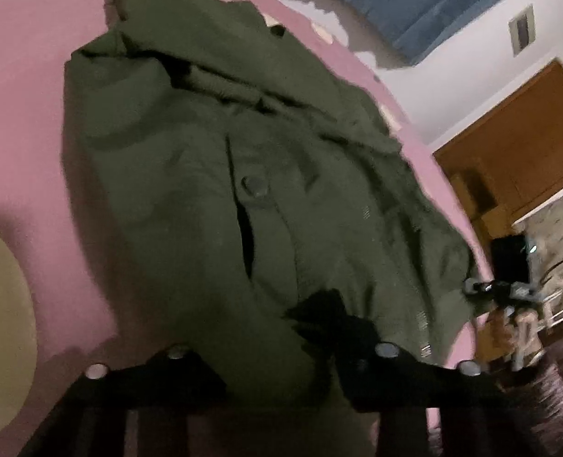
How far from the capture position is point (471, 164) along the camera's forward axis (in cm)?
173.0

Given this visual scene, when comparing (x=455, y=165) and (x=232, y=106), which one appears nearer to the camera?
(x=232, y=106)

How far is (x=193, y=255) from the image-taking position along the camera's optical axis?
4.38 inches

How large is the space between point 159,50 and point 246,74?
78 millimetres

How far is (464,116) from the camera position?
1.68m

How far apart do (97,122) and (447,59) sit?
64.86 inches

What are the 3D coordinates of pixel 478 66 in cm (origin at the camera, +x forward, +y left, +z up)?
(121.3, -121.8, 100.4)

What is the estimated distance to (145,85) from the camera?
0.15m

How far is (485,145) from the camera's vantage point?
5.383 ft

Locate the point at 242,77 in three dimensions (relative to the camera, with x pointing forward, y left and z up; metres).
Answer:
(0.210, 0.032, 0.125)

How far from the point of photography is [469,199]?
151.0 centimetres

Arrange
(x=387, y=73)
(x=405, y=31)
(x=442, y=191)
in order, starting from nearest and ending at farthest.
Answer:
(x=442, y=191) < (x=405, y=31) < (x=387, y=73)

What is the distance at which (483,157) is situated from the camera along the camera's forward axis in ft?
5.44

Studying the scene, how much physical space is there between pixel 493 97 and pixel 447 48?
0.93 metres

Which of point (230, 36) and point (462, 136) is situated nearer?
point (230, 36)

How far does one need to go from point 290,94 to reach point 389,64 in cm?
118.7

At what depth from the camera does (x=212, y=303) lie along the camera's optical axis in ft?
0.34
